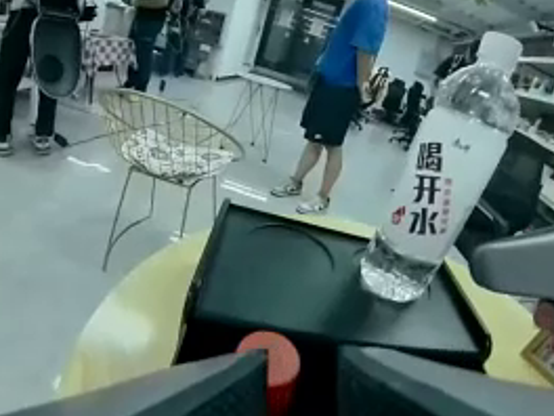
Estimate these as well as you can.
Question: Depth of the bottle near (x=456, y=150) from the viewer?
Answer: 19.9 centimeters.

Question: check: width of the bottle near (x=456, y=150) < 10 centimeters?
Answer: Yes.

